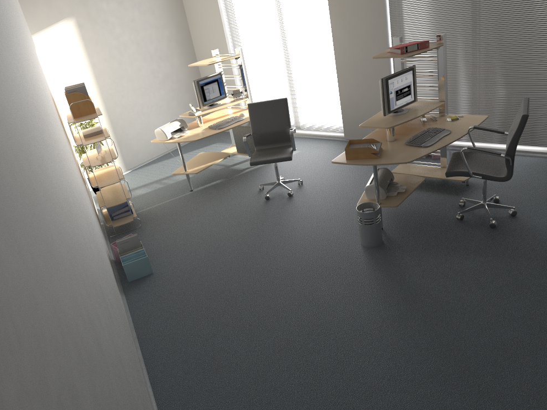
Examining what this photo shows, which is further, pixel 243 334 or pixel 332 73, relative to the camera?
pixel 332 73

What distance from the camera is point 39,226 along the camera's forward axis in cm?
135

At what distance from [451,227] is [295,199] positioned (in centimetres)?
184

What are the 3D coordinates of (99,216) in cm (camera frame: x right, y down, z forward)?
(-220, 15, 621)

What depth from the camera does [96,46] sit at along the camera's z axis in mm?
6989

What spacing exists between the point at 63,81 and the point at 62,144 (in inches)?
130

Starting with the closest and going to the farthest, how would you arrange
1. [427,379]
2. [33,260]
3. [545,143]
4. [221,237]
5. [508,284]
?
[33,260] → [427,379] → [508,284] → [221,237] → [545,143]

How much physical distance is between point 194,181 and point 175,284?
2521mm

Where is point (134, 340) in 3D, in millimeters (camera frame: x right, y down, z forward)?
(-1101, 1068, 3858)

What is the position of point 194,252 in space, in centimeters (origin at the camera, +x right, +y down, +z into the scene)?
(-81, 48, 501)

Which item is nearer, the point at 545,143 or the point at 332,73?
the point at 545,143

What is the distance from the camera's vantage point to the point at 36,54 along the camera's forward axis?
5107mm

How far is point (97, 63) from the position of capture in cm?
703

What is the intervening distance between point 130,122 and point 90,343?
21.4 feet

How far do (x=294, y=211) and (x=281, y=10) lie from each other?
3.23 metres

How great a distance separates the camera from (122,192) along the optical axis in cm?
585

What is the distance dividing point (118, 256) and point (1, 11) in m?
2.88

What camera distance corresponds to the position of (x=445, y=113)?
5137mm

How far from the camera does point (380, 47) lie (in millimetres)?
6195

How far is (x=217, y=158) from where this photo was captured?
21.7 ft

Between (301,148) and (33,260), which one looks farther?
(301,148)

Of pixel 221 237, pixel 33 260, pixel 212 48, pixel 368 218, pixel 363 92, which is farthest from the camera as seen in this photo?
pixel 212 48

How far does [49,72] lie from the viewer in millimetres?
6541
